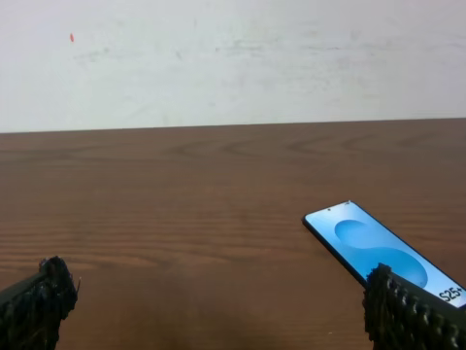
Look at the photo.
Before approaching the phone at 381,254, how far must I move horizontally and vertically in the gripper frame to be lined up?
It's 16.3 centimeters right and 13.7 centimeters down in the gripper's frame.
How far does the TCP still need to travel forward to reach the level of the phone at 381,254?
Roughly 17.7 centimeters.
